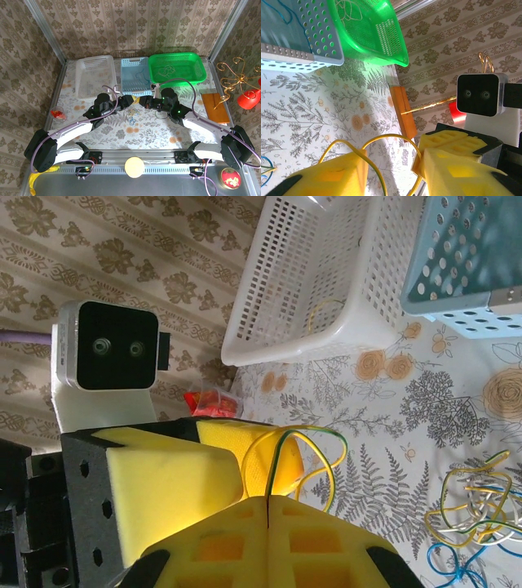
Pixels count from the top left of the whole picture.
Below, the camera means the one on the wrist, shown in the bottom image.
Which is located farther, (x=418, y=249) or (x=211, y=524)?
(x=418, y=249)

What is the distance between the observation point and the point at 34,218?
0.542 m

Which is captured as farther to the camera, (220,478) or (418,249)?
(418,249)

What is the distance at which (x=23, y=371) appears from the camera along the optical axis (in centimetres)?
56.7

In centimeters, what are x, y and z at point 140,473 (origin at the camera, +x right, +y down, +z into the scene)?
(-3.5, 2.4, 9.1)

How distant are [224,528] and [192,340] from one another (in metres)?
0.656

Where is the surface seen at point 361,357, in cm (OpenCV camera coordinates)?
(11.6, -4.1, 37.6)

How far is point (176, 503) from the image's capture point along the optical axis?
0.301 feet

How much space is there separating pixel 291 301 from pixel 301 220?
143 millimetres

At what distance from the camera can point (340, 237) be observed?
0.485m

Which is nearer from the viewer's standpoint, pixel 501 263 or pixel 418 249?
pixel 418 249

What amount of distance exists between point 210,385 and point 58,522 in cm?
45.7

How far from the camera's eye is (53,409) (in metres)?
0.595

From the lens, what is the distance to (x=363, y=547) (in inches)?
2.50

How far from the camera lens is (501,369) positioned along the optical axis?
243 millimetres

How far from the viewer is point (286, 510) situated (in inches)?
3.21

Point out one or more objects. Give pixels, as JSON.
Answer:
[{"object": "thin yellow-and-green cable", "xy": [326, 437]}]

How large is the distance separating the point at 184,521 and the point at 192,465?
1.6cm
